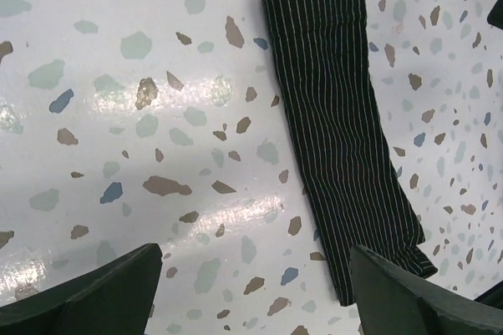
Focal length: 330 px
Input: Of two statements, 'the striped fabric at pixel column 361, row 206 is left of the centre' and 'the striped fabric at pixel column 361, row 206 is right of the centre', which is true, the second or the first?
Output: the second
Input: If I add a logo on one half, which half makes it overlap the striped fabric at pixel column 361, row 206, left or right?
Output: right
